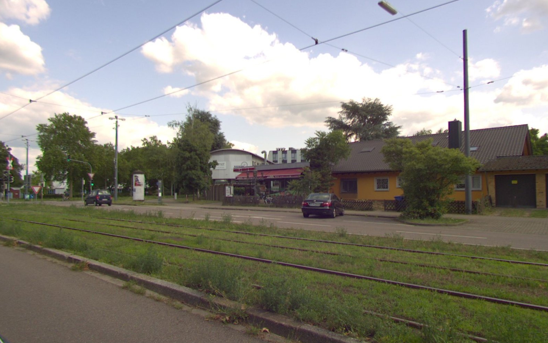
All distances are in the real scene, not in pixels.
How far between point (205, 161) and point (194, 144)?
2508mm

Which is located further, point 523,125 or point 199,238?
point 523,125

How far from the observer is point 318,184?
3141 centimetres

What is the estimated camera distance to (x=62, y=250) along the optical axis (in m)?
7.83

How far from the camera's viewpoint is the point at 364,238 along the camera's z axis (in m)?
9.89

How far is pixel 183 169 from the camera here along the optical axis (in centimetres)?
4313

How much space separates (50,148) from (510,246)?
8370 cm

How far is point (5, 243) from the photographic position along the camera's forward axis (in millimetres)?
9009

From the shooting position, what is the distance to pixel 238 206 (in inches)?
1350

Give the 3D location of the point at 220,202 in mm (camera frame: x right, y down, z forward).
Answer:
(-6530, 3752, 42377)

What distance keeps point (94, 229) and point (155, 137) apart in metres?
61.7

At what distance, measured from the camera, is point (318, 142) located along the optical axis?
3440cm

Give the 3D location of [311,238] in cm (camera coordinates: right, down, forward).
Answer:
(113, 196, 1037)

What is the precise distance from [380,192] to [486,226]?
695 inches

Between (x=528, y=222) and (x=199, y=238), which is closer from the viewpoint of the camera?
(x=199, y=238)

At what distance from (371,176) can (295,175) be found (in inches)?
295

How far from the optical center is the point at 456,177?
52.9 feet

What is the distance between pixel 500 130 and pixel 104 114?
113ft

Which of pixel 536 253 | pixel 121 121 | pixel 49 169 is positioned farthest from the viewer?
pixel 49 169

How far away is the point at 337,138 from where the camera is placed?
32825 mm

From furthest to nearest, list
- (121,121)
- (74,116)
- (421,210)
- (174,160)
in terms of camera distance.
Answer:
(74,116) > (174,160) > (121,121) > (421,210)

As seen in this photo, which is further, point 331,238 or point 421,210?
point 421,210

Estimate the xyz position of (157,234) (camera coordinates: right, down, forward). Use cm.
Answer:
(-398, 210, 1184)
